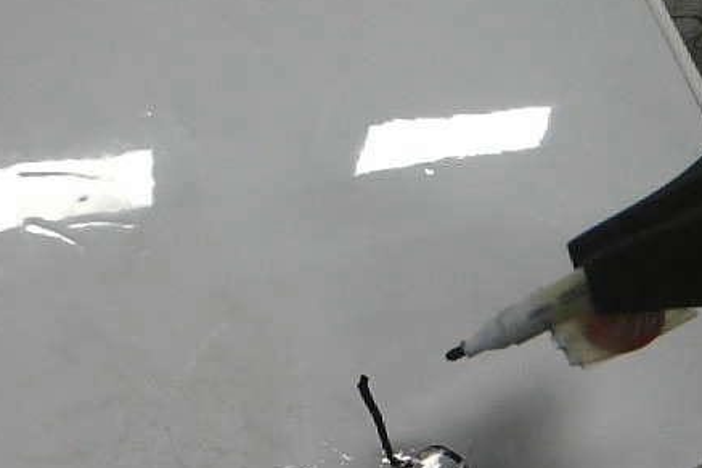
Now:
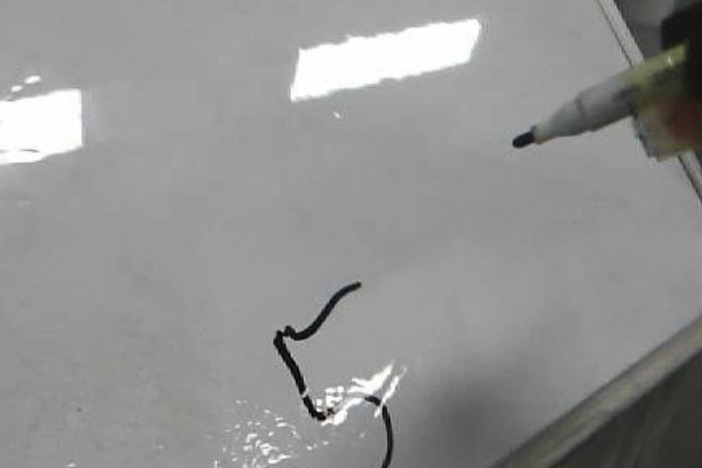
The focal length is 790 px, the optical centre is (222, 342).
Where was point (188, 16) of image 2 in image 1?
[293, 75]
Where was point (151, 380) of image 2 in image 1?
[237, 409]
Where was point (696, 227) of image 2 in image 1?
out of view
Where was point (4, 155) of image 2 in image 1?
[114, 182]
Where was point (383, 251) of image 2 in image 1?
[467, 311]
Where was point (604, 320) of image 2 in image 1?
[688, 407]
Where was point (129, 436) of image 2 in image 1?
[212, 461]
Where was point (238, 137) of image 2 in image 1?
[333, 188]
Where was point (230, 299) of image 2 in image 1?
[317, 340]
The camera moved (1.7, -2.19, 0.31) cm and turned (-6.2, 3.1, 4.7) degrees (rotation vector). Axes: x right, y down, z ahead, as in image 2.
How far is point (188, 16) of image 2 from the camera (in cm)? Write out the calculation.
In image 1: (293, 75)
Lens distortion: small
With the camera's turn undone = (293, 75) rotated by (6.2, -3.1, -4.7) degrees = (226, -27)
Shift in y = -27 - 16 = -43 px
Pixels from centre = -27 - 342 = -369 px
Depth = (focal length * move down - pixels from centre * move ahead) / shift = (790 * (-2.19) - (-369) * 0.31) / (-43) = (-1730.1 - (-114.39)) / (-43) = -1615.71 / (-43) = 37.6 cm
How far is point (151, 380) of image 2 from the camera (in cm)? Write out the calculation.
In image 1: (237, 409)
Lens distortion: small
With the camera's turn undone = (237, 409) rotated by (6.2, -3.1, -4.7) degrees = (196, 324)
Shift in y = 324 - 380 = -56 px
Pixels from centre = 324 - 342 = -18 px
Depth = (focal length * move down - pixels from centre * move ahead) / shift = (790 * (-2.19) - (-18) * 0.31) / (-56) = (-1730.1 - (-5.58)) / (-56) = -1724.52 / (-56) = 30.8 cm
